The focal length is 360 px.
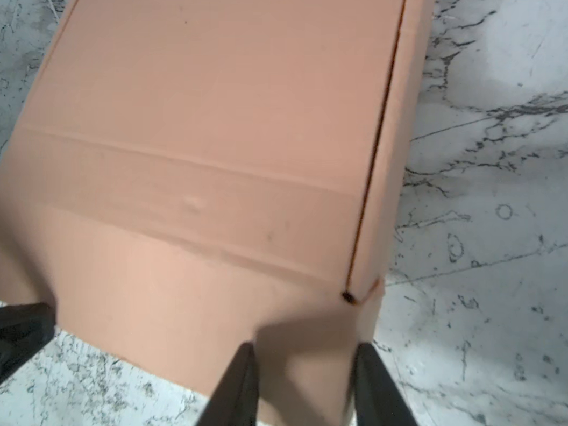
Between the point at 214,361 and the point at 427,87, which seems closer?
the point at 214,361

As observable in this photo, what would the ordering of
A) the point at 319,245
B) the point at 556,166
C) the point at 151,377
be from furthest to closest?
the point at 151,377 → the point at 556,166 → the point at 319,245

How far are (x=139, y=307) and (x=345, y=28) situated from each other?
98 mm

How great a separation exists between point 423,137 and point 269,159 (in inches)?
3.15

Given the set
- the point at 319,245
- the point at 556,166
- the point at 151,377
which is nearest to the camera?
the point at 319,245

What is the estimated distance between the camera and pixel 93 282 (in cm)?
12.1

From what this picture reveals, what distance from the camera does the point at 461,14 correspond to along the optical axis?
14.1cm

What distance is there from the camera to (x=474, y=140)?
140 millimetres

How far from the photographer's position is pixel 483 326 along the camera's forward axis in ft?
0.46

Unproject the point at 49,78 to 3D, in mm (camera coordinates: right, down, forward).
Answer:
(-85, -46, 133)

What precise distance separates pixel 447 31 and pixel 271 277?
12.3 cm

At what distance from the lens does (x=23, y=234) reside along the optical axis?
13.0cm

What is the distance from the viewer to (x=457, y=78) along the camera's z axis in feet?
0.46

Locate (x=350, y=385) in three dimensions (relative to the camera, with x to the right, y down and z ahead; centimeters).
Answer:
(1.7, 3.9, 9.5)

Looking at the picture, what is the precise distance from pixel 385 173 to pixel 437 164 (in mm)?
66

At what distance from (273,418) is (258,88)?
0.08 m

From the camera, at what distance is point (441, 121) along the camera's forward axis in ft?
0.47

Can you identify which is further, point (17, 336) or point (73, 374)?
point (73, 374)

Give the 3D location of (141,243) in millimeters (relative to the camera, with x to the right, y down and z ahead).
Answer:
(-42, 8, 112)

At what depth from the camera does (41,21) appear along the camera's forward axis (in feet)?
0.77

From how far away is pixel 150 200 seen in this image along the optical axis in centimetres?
11.2

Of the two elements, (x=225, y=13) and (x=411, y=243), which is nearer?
(x=225, y=13)

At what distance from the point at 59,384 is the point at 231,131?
0.19 m
